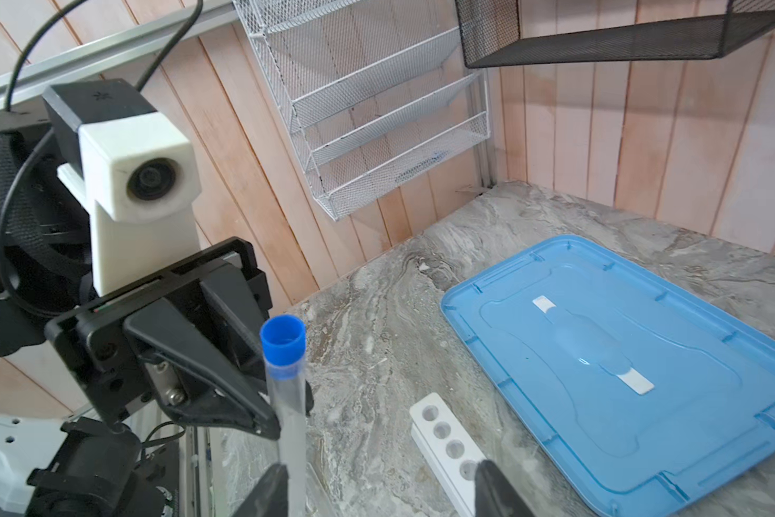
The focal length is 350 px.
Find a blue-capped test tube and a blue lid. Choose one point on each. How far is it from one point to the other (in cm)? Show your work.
Blue-capped test tube: pixel (283, 331), depth ~ 12.9 cm
Blue lid: pixel (658, 396), depth ~ 34.6 cm
Gap across the image ~ 32.3 cm
Depth gap = 34.6 - 12.9 = 21.7 cm
Distance = sqrt(gap across the image**2 + depth gap**2) = sqrt(32.3**2 + 21.7**2) = 38.9 cm
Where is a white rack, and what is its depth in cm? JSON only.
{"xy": [420, 103], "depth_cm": 56.5}
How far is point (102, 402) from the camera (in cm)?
16.8
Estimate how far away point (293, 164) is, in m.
0.644
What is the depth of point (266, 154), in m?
0.618
